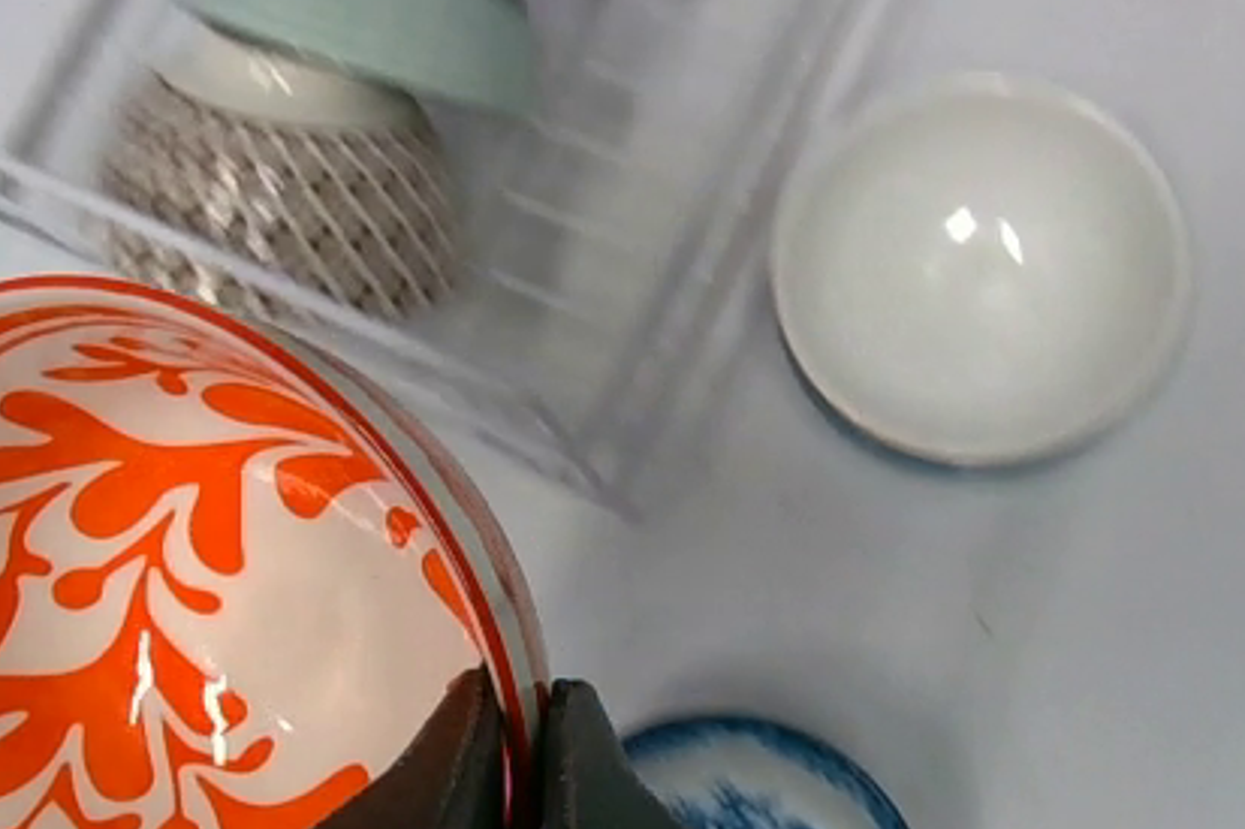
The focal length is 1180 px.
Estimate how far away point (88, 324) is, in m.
0.15
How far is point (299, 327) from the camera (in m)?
0.33
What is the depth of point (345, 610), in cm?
17.3
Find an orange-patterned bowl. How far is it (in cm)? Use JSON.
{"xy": [146, 583], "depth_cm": 18.0}
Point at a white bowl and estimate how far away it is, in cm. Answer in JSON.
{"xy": [984, 266], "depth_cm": 38.4}
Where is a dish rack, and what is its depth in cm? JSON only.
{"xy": [616, 209], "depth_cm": 43.1}
